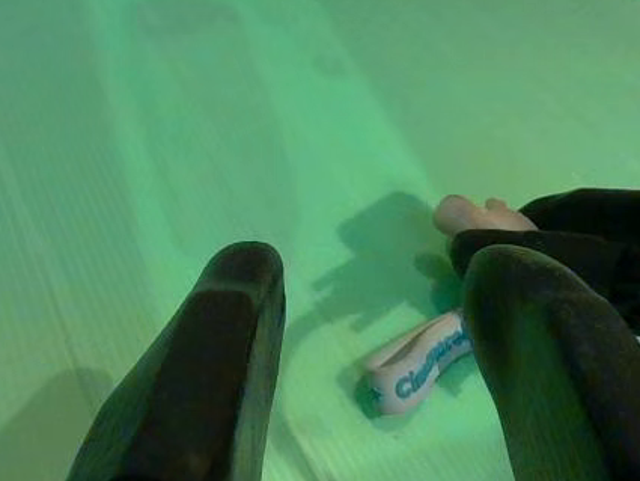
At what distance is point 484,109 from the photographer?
0.333 metres

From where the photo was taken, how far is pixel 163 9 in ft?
1.001

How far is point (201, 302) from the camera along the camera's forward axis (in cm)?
7.6

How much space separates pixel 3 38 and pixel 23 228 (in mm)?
107

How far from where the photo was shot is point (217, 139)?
10.05 inches

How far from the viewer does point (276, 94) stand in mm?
287

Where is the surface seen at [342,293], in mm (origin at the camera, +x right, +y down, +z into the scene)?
(8, 19, 220)

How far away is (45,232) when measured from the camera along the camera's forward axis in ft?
0.659

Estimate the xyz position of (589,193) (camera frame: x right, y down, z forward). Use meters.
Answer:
(0.105, -0.018, 0.234)

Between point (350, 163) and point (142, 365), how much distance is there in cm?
20.8

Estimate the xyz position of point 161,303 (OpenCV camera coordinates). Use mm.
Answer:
(-50, 20, 196)

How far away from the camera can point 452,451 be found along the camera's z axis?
18.9 cm

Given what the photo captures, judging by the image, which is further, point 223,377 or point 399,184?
point 399,184

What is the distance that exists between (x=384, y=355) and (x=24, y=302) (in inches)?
4.36

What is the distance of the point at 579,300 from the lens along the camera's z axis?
2.95 inches

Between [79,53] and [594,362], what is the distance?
25.8cm

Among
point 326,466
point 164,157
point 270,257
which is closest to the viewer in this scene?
point 270,257

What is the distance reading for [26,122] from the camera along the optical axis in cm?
23.0

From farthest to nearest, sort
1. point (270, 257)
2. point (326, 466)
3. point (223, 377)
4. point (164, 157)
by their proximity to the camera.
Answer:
point (164, 157) > point (326, 466) > point (270, 257) > point (223, 377)

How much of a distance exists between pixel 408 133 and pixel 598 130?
0.139 metres

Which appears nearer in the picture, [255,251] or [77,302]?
[255,251]

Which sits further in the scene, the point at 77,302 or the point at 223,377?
the point at 77,302

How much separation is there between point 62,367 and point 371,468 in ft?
0.303
